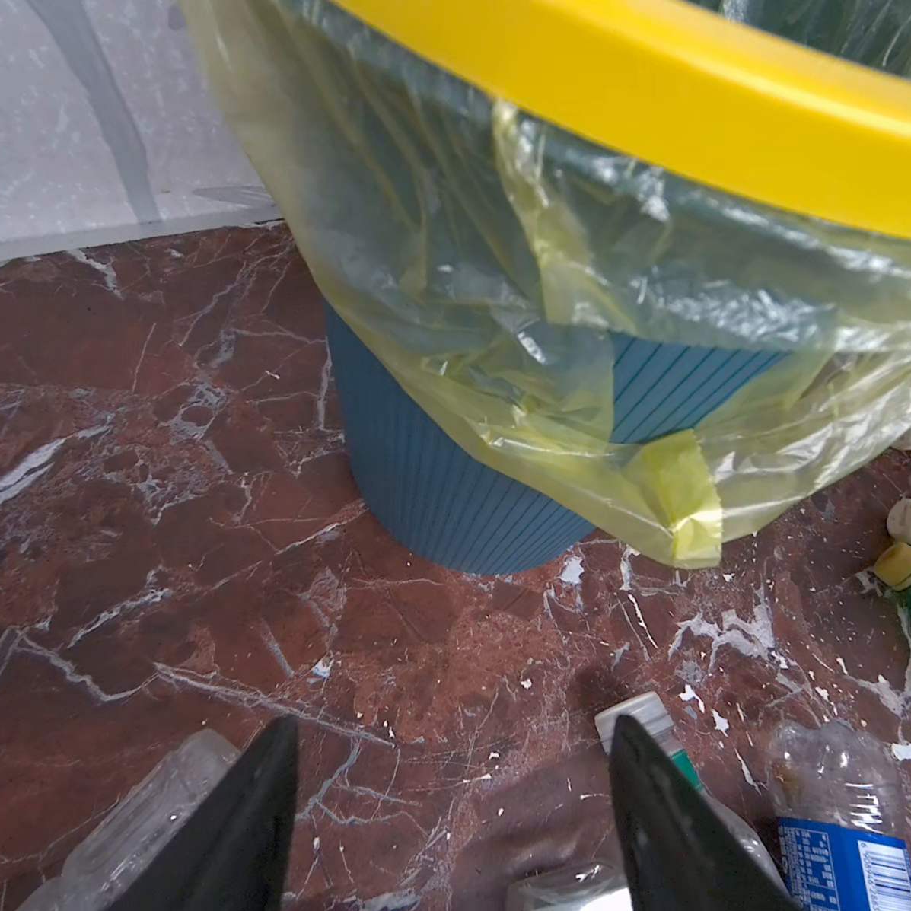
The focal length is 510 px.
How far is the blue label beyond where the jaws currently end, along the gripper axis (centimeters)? 7.5 centimeters
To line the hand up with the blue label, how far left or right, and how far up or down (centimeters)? Right 19.5 centimeters / down 19.7 centimeters
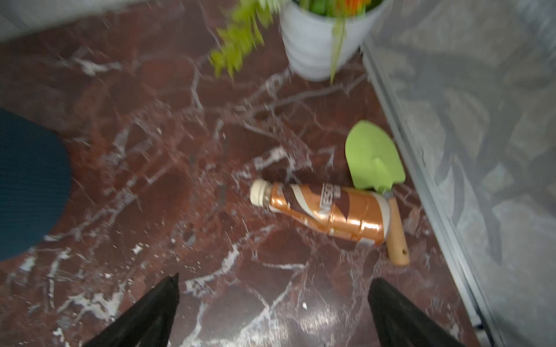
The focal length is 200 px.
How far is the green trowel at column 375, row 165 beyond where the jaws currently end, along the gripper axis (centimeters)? 18.8 centimeters
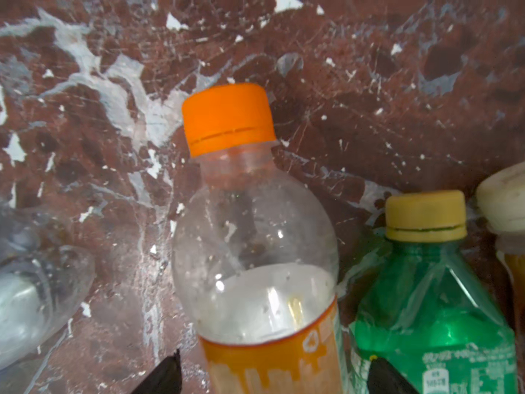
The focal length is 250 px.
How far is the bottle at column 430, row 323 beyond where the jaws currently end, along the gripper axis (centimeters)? 1.5 centimeters
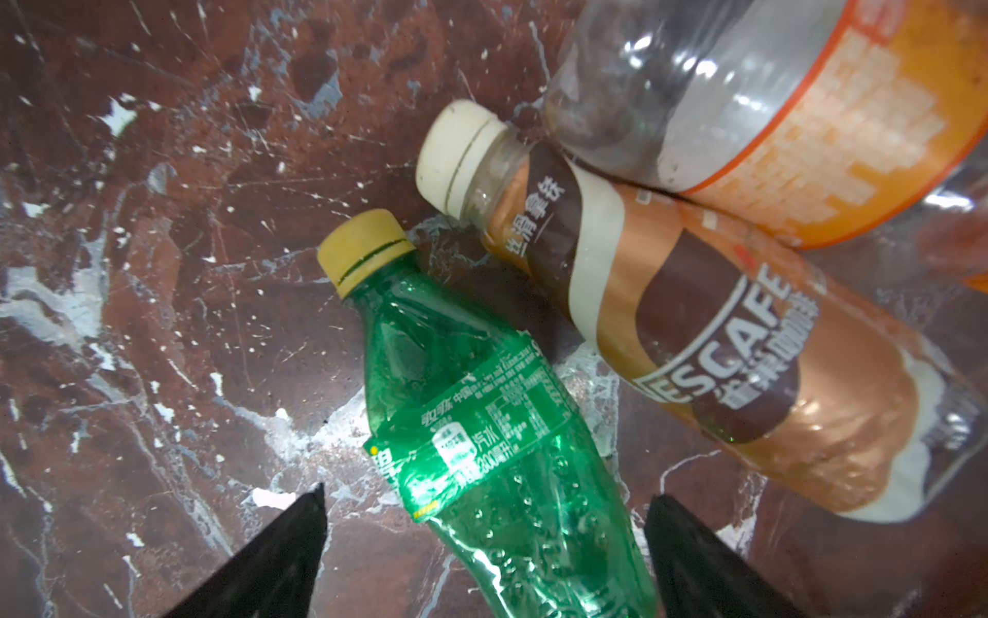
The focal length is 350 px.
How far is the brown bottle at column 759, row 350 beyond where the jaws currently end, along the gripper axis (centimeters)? 1.0 centimeters
